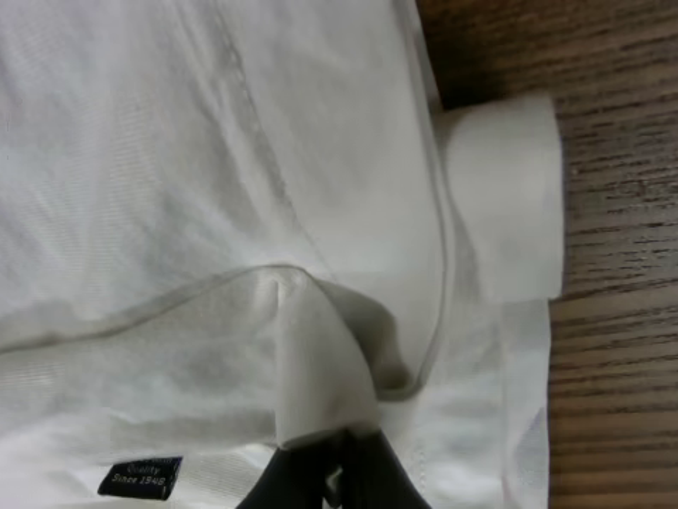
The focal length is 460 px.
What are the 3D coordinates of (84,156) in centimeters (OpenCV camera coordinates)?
(-4.6, -1.8, 8.1)

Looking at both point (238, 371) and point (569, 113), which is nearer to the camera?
point (569, 113)

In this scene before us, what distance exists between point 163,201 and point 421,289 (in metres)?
0.05

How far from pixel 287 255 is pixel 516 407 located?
6.0 cm

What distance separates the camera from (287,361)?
0.09 metres

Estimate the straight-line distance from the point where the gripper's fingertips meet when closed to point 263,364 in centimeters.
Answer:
1.9

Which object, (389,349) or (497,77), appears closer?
(497,77)

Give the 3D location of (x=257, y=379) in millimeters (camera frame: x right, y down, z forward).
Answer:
(-18, 28, 102)

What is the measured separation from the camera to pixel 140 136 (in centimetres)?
7.8

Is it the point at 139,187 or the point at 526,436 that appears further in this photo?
the point at 526,436

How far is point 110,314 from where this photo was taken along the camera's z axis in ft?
0.33

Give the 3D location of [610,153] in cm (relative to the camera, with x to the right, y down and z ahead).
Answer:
(4.5, -1.7, 7.6)

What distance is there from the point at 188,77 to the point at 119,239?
0.04 metres

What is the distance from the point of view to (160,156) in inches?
3.12

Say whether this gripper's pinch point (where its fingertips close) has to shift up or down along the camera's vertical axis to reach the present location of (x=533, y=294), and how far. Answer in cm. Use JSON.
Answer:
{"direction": "up", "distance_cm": 2.7}

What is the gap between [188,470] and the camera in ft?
0.40

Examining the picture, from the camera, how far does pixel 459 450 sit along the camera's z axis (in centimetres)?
10.8

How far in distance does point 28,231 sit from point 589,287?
11.1 centimetres

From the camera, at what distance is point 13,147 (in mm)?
82

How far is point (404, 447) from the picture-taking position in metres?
0.11

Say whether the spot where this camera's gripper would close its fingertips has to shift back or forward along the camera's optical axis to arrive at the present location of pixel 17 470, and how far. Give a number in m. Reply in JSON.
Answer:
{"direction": "forward", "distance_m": 0.032}

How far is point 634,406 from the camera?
100 mm

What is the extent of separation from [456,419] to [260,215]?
63 millimetres

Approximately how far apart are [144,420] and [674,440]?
0.12 meters

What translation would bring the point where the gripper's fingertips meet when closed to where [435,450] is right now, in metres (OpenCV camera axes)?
(0.025, 0.012, 0.014)
